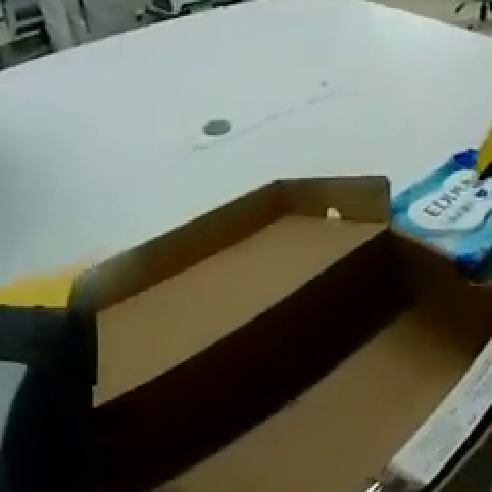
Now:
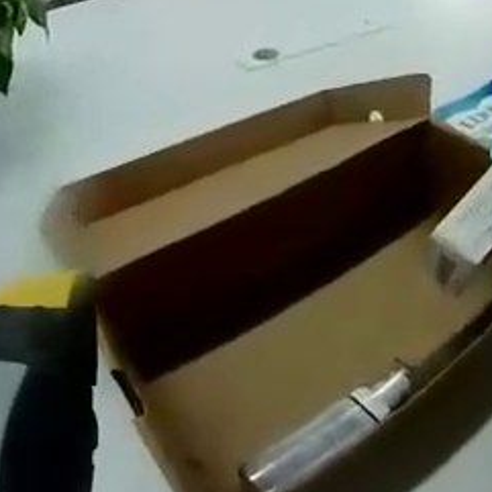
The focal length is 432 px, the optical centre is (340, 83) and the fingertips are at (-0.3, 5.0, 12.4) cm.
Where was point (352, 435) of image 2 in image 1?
out of view
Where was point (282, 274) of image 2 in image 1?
[247, 395]
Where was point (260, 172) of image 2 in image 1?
[213, 285]
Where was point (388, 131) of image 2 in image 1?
[349, 244]
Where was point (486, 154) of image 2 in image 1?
[454, 265]
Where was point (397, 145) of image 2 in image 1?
[356, 258]
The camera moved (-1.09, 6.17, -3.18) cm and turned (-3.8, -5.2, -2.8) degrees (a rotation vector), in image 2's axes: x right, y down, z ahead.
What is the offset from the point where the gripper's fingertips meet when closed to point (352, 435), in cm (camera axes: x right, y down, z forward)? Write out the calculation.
In image 1: out of view, so can't triangulate
Depth ≈ 17.7 cm
Right of the camera ≈ 0.6 cm
Down from the camera ≈ 19.1 cm
Offset = (right, down, depth) - fingertips = (0.6, 19.1, 17.7) - (-0.3, 5.0, 12.4) = (0.9, 14.1, 5.3) cm
Between the fingers? no
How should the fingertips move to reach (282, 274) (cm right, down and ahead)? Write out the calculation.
In image 1: (247, 395)
Lens distortion: too large to triangulate
Depth ≈ 29.4 cm
Right of the camera ≈ -4.3 cm
Down from the camera ≈ 14.0 cm
Offset = (right, down, depth) - fingertips = (-4.3, 14.0, 29.4) - (-0.3, 5.0, 12.4) = (-4.0, 9.0, 17.0) cm
Between the fingers? no
